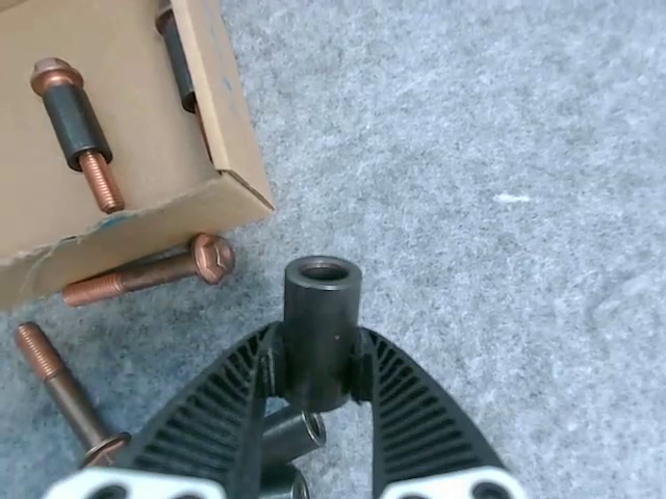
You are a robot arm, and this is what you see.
what depth is the spot at (x=555, y=420) at
A) 166 mm
B) 86 mm
A

how far between the spot at (x=574, y=337) and the spot at (x=356, y=226)
A) 173 mm
B) 91 mm
C) 48 mm
D) 25 mm
B

What distance separates the spot at (x=575, y=59) from the camera?
A) 188 mm
B) 383 mm
A

